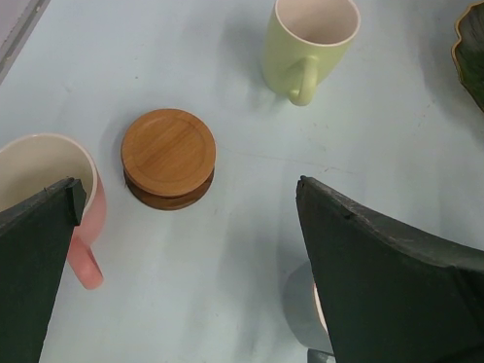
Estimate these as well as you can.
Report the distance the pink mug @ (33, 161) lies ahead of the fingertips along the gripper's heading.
9.6 cm
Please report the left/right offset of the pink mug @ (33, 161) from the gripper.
left by 12.0 cm
